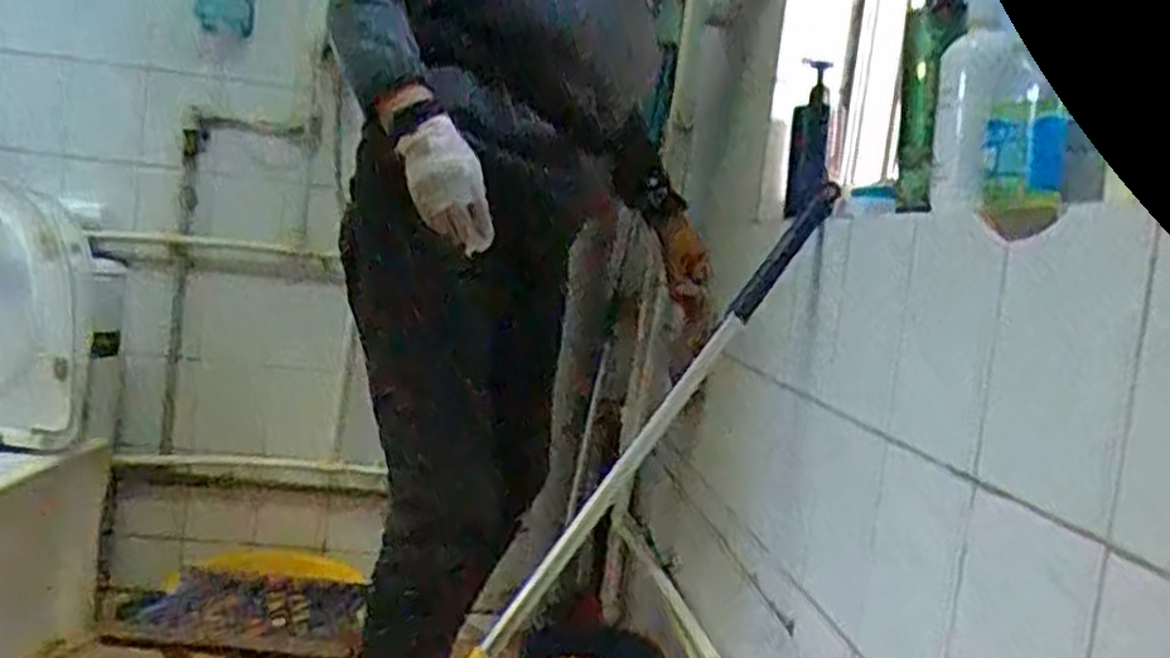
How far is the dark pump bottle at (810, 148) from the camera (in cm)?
129.0
